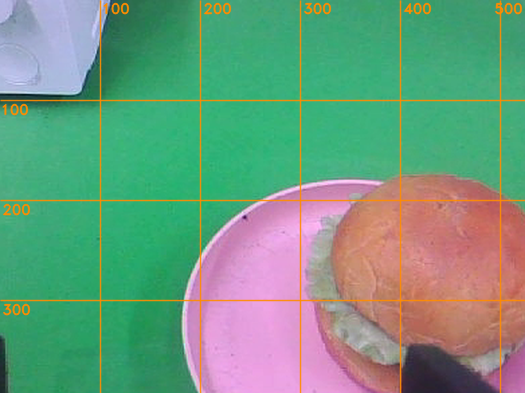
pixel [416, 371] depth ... 4.8 in
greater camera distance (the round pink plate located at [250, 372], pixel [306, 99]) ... Pixel [306, 99]
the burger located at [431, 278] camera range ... 12.1 in
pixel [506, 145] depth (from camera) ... 19.3 in
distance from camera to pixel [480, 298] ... 12.0 in
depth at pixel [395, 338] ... 12.7 in
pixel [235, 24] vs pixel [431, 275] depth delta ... 11.1 in
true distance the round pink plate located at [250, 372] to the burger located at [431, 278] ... 4.6 in
